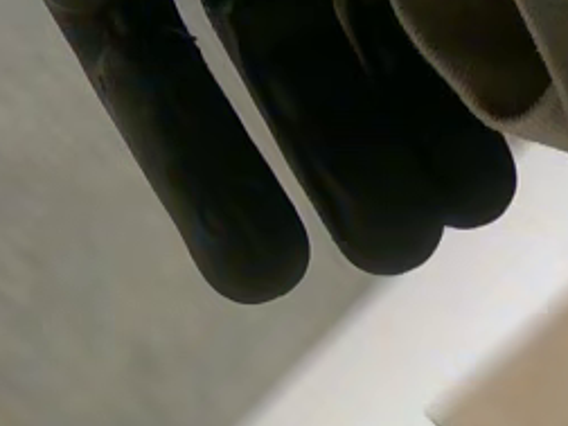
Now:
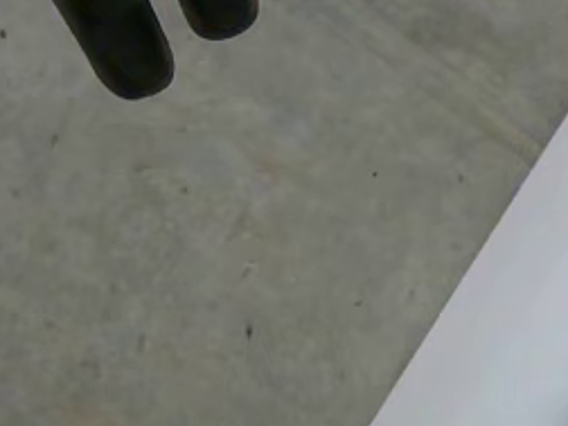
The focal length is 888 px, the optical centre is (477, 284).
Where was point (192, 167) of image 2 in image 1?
[124, 226]
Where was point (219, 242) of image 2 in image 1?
[132, 287]
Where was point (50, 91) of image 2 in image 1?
[24, 145]
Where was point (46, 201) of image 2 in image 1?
[0, 230]
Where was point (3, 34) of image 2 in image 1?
out of view
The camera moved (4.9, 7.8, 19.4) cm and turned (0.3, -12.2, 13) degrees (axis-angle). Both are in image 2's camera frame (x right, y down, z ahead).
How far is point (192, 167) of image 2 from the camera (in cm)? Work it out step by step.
In image 1: (124, 226)
Lens distortion: small
Corrected for the turn = (124, 226) rotated by (-0.3, 12.2, -13) degrees = (324, 289)
Disparity in x = 324 - 192 = 132 px
Pixels from centre = 324 - 477 = -153 px
Depth = (focal length × move right - pixels from centre × move ahead) / disparity = (888 × 4.9 - (-153) × 19.4) / 132 = (4351.2 - (-2968.2)) / 132 = 7319.4 / 132 = 55.4 cm
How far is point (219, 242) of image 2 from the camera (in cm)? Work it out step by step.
In image 1: (132, 287)
Lens distortion: small
Corrected for the turn = (132, 287) rotated by (-0.3, 12.2, -13) degrees = (344, 344)
Disparity in x = 344 - 219 = 125 px
Pixels from centre = 344 - 477 = -133 px
Depth = (focal length × move right - pixels from centre × move ahead) / disparity = (888 × 4.9 - (-133) × 19.4) / 125 = (4351.2 - (-2580.2)) / 125 = 6931.4 / 125 = 55.5 cm
